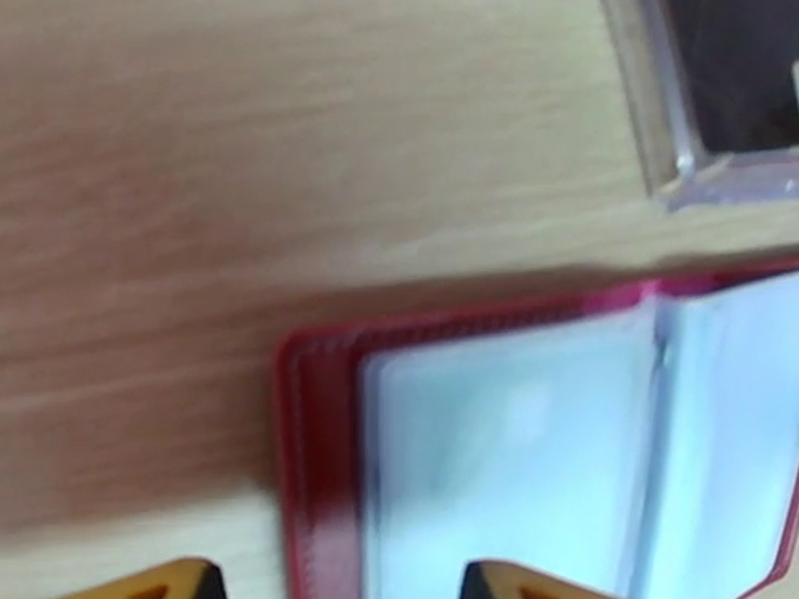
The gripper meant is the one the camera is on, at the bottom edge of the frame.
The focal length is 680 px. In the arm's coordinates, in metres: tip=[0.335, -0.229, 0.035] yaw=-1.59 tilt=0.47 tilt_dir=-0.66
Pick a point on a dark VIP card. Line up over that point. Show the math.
Dark VIP card: at (751, 0)
Spot straight below the gripper: (306, 517)
Gap right in the picture ~ 0.078 m
Gap up in the picture ~ 0.094 m
Picture right, in the arm's axes = (cos(yaw), sin(yaw)) = (cos(-1.59), sin(-1.59)) = (-0.019, -1.000)
Picture up, in the arm's axes = (-sin(yaw), cos(yaw)) = (1.000, -0.019)
Move = gap right * picture right + gap up * picture up = 0.078 * (-0.019, -1.000) + 0.094 * (1.000, -0.019) = (0.093, -0.080) m
Target = tip + move = (0.335, -0.229) + (0.093, -0.080) = (0.428, -0.309) m
Distance to move = sqrt(0.093**2 + (-0.080)**2) = 0.123 m
Lined up already (within 0.02 m)? 0.123 >= 0.02, so no
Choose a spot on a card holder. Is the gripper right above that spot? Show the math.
Card holder: at (320, 360)
Spot straight below the gripper: (306, 517)
Gap right in the picture ~ 0.002 m
Gap up in the picture ~ 0.029 m
Picture right, in the arm's axes = (cos(yaw), sin(yaw)) = (cos(-1.59), sin(-1.59)) = (-0.019, -1.000)
Picture up, in the arm's axes = (-sin(yaw), cos(yaw)) = (1.000, -0.019)
Move = gap right * picture right + gap up * picture up = 0.002 * (-0.019, -1.000) + 0.029 * (1.000, -0.019) = (0.029, -0.003) m
Target = tip + move = (0.335, -0.229) + (0.029, -0.003) = (0.364, -0.232) m
Distance to move = sqrt(0.029**2 + (-0.003)**2) = 0.029 m
Lined up (within 0.02 m)? 0.029 >= 0.02, so no
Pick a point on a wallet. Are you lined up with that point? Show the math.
Wallet: at (617, 439)
Spot straight below the gripper: (306, 517)
Gap right in the picture ~ 0.064 m
Gap up in the picture ~ 0.007 m
Picture right, in the arm's axes = (cos(yaw), sin(yaw)) = (cos(-1.59), sin(-1.59)) = (-0.019, -1.000)
Picture up, in the arm's axes = (-sin(yaw), cos(yaw)) = (1.000, -0.019)
Move = gap right * picture right + gap up * picture up = 0.064 * (-0.019, -1.000) + 0.007 * (1.000, -0.019) = (0.006, -0.064) m
Target = tip + move = (0.335, -0.229) + (0.006, -0.064) = (0.341, -0.293) m
Distance to move = sqrt(0.006**2 + (-0.064)**2) = 0.064 m
Lined up (within 0.02 m)? 0.064 >= 0.02, so no
